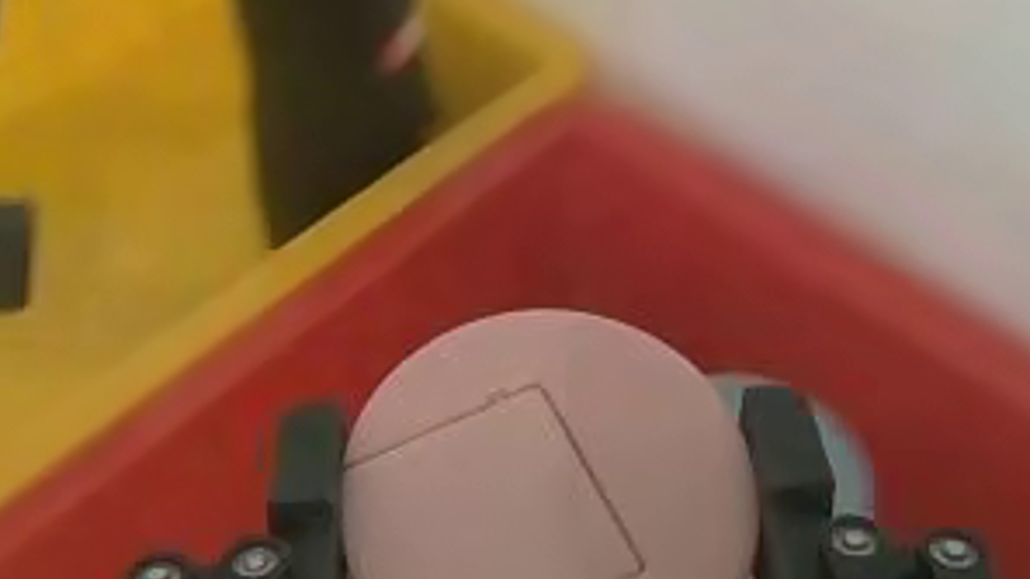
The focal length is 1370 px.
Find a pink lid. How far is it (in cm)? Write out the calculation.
Pixel: (549, 497)
Endpoints: (348, 527), (754, 511)
Size in pixels = sqrt((754 - 348)^2 + (527 - 511)^2) = 406 px
Physical size: about 4.5 cm
Distance from the camera = focal length * physical size / size in pixels = 1370 * 4.5 / 406 = 15.2 cm
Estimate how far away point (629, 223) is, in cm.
36.0
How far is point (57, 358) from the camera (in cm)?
38.5
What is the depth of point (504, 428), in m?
0.156
